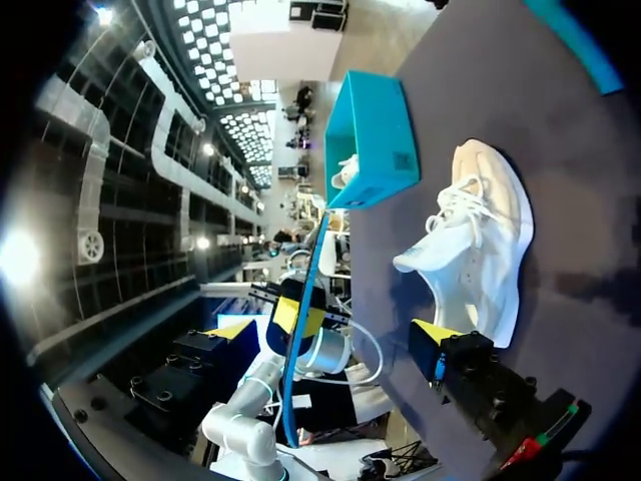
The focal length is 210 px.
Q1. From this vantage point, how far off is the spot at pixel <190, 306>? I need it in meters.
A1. The camera is 5.26 m from the spot at pixel <190, 306>.

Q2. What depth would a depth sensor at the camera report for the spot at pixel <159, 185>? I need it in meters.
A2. Estimated at 3.96 m.

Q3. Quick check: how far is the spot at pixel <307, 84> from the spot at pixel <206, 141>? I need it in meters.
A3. My estimate is 4.05 m.

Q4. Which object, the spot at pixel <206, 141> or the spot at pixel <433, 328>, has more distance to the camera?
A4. The spot at pixel <206, 141> is further away.

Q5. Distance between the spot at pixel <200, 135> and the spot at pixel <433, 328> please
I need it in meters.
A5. Somewhere around 8.10 m.

